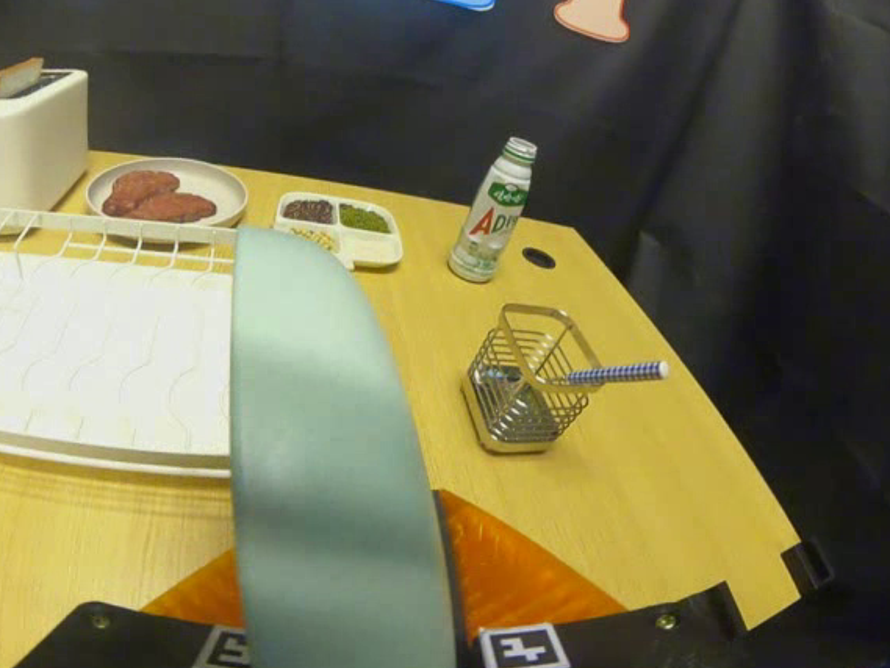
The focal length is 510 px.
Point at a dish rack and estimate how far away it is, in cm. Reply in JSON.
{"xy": [14, 330], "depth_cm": 36.5}
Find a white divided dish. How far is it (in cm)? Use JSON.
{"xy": [369, 249], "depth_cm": 63.5}
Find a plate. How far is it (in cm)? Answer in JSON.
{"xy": [202, 179], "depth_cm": 66.7}
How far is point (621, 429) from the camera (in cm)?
45.7
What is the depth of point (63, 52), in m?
0.65
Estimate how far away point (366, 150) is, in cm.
91.1
